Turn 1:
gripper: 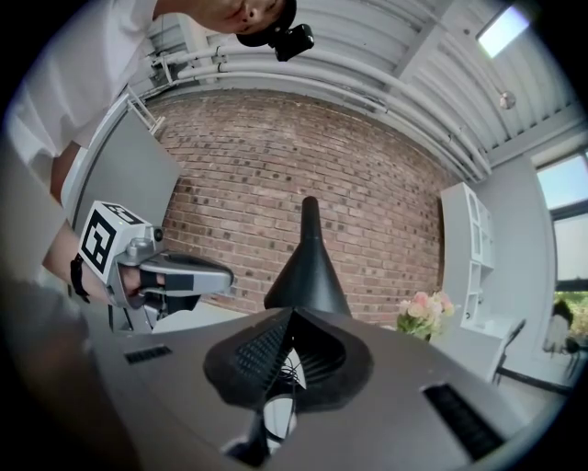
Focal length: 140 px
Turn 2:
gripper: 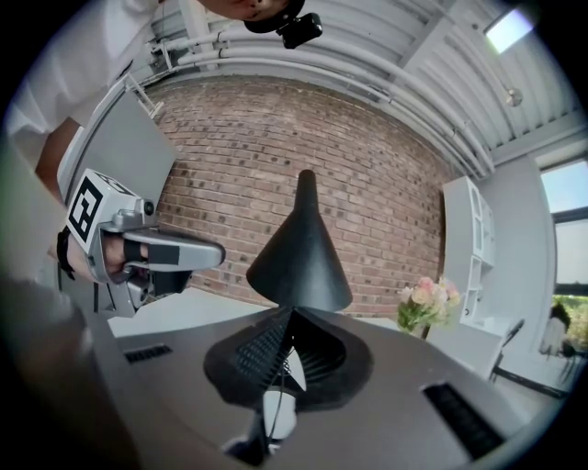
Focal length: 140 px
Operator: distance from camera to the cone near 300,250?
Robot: Roughly 6.7 inches
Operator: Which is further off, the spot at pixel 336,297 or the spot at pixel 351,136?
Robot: The spot at pixel 351,136
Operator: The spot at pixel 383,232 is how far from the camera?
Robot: Roughly 32.5 inches
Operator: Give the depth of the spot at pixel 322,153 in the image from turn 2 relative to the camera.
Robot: Roughly 31.9 inches
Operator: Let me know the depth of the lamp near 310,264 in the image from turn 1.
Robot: Roughly 8.9 inches
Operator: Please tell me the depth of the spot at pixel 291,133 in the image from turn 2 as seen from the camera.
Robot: Roughly 31.3 inches
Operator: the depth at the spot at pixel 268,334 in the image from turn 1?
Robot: Roughly 2.9 inches
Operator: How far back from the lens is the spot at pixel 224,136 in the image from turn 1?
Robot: Roughly 32.0 inches
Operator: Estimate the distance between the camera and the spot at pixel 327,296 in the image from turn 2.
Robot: Roughly 5.9 inches
